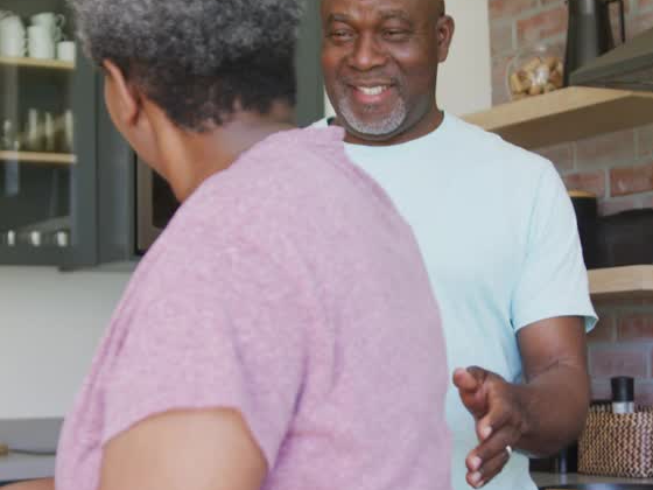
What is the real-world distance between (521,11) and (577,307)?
5.60 ft

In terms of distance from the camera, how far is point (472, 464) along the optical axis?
1217 mm

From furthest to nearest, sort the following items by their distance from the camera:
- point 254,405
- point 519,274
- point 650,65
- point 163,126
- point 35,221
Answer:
point 35,221, point 650,65, point 519,274, point 163,126, point 254,405

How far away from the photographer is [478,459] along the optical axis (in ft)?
4.06

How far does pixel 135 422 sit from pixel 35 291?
3533 mm

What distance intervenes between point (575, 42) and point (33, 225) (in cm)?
174

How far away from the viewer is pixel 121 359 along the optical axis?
884 millimetres

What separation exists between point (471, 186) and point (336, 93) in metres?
0.27

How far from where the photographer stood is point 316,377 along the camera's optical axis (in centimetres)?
93

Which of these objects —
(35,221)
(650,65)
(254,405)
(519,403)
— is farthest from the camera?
(35,221)

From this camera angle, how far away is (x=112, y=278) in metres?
4.41

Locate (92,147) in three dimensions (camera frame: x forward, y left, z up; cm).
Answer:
(405, 66, 27)

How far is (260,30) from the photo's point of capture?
1052 millimetres

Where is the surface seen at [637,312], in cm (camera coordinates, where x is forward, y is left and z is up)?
(309, -67, -14)

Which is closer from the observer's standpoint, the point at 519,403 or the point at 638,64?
the point at 519,403

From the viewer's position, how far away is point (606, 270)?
108 inches

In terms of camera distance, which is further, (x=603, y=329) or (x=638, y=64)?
(x=603, y=329)

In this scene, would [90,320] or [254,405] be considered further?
[90,320]

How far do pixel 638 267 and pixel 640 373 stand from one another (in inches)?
18.2

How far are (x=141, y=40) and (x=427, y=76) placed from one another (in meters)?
1.03

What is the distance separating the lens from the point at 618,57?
2506 millimetres

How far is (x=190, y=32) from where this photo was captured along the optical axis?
1025 millimetres

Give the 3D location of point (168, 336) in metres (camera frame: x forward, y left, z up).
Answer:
(0.87, 0.10, -0.06)
